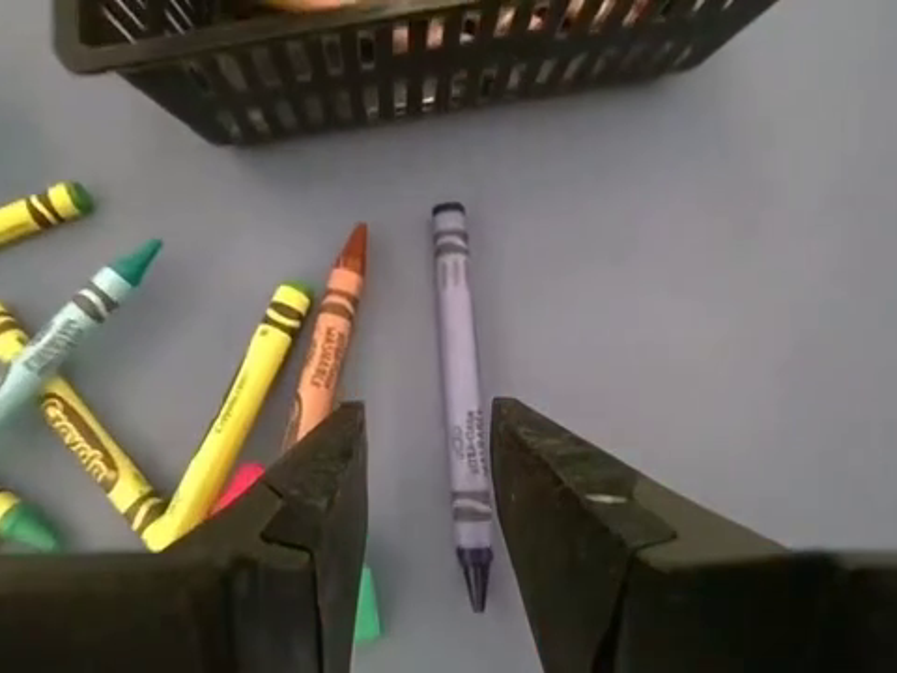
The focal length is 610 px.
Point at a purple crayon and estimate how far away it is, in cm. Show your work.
Pixel: (451, 240)
Edge pixels: (449, 204), (480, 613)
Size in pixels = sqrt((480 - 449)^2 + (613 - 204)^2) = 410 px
Real size: about 9.2 cm
Depth = focal length * real size / size in pixels = 610 * 9.2 / 410 = 13.7 cm
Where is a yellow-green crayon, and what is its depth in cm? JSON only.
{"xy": [85, 438], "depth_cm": 14.0}
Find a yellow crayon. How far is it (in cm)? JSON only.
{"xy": [202, 485], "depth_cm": 13.0}
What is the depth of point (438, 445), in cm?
14.0
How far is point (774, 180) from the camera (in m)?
0.150
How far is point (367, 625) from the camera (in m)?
0.128
